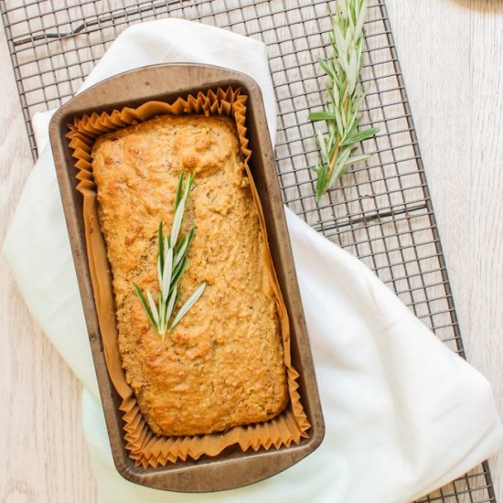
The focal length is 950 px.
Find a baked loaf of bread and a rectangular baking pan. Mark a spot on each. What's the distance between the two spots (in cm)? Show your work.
Baked loaf of bread: pixel (219, 255), depth: about 58.5 cm
Rectangular baking pan: pixel (280, 251), depth: about 57.2 cm
Gap in the image plane: about 3.7 cm
Depth gap = 58.5 - 57.2 = 1.3 cm
Distance = sqrt(gap in the image plane^2 + depth gap^2) = sqrt(3.7^2 + 1.3^2) = 3.9 cm
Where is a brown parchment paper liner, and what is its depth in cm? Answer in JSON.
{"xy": [105, 301], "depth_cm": 59.2}
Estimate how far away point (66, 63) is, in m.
0.67
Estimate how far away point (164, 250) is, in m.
0.58
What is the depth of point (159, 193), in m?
0.58
